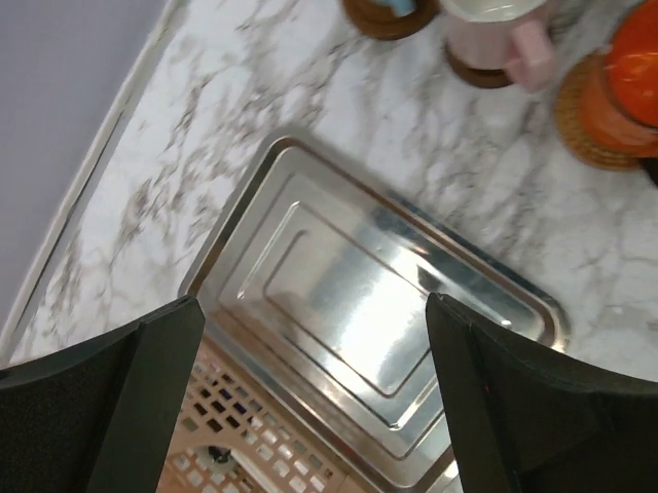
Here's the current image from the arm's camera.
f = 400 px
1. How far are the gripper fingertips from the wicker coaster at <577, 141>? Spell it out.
Thirty centimetres
